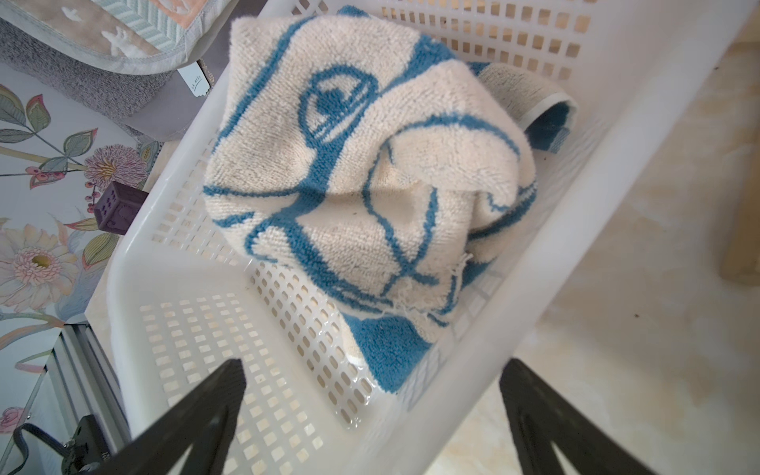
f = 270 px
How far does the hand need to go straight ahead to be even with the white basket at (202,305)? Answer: 13.4 centimeters
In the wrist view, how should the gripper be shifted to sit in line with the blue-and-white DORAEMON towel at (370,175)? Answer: 0.1 centimeters to the left, 5.3 centimeters up
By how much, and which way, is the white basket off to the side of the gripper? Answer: 16.5 centimeters to the left
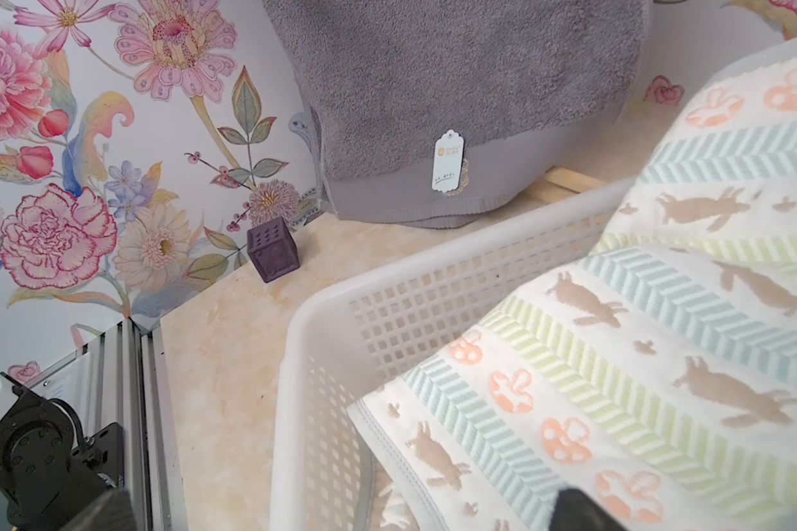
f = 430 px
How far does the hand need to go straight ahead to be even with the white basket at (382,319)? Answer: 24.8 centimeters
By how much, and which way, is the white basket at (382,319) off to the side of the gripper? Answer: 3.3 centimeters to the right
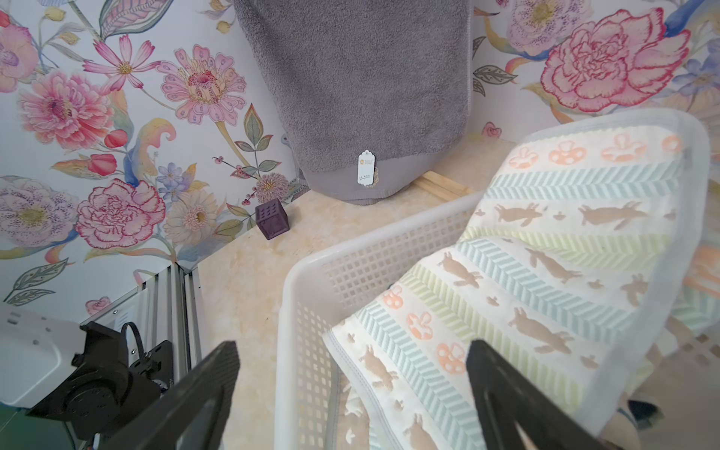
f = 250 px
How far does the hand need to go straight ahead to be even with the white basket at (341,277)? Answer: 21.7 centimeters
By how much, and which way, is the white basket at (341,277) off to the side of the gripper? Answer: 1.7 centimeters to the left
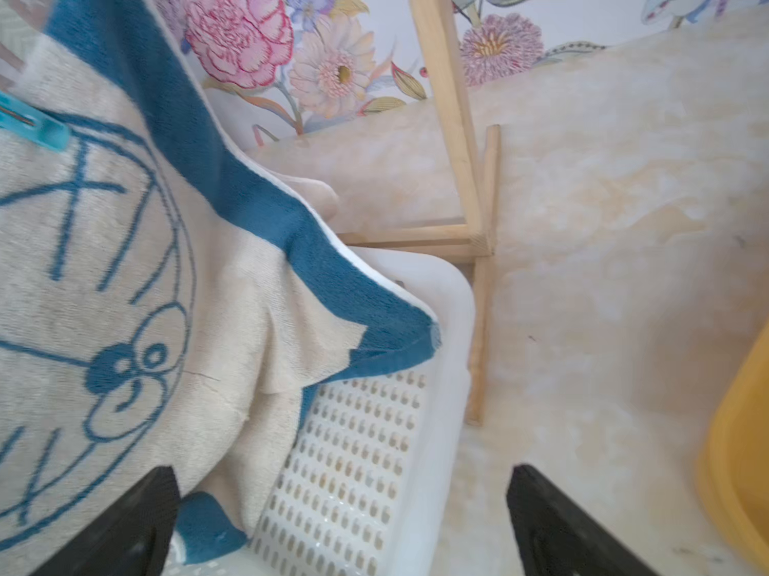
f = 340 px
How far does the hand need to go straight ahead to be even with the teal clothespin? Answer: 10.8 centimeters
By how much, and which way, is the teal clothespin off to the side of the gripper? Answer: 15.0 centimeters to the left
